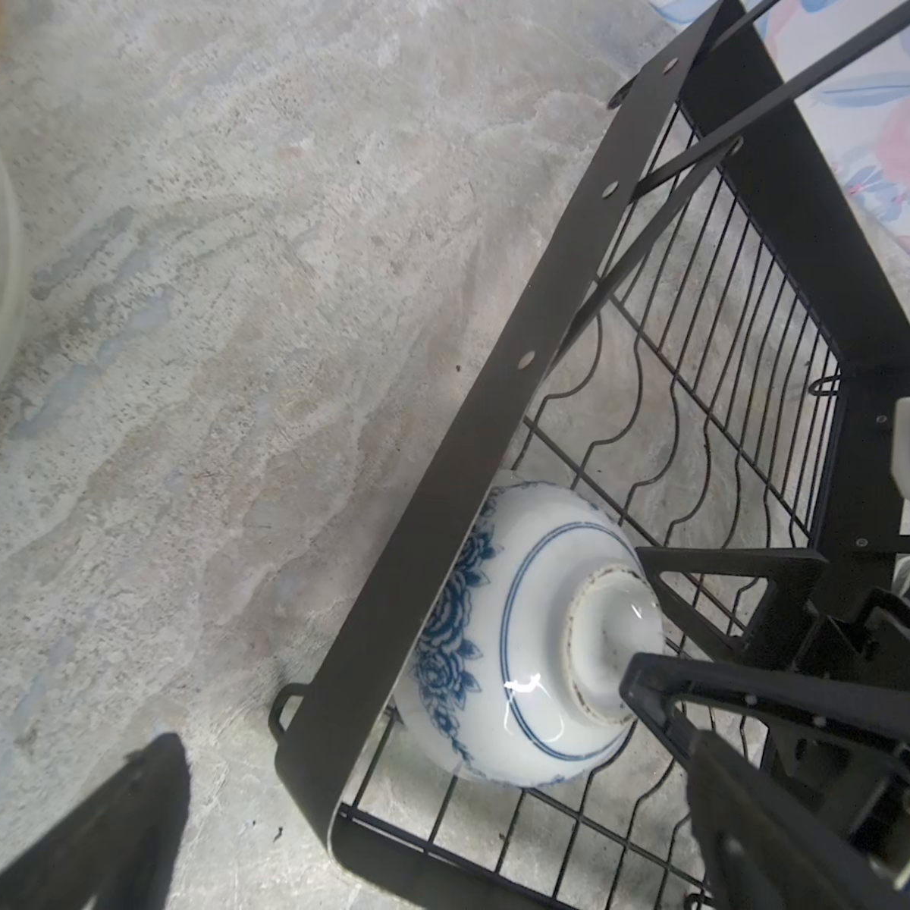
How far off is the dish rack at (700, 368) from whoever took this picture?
About 339 millimetres.

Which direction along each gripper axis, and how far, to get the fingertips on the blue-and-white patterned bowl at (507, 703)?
Right: 23 millimetres, down: 42 millimetres, forward: 47 millimetres.

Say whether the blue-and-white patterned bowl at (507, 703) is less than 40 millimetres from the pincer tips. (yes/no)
No.

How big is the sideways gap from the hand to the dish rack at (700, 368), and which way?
Right: 179 millimetres.

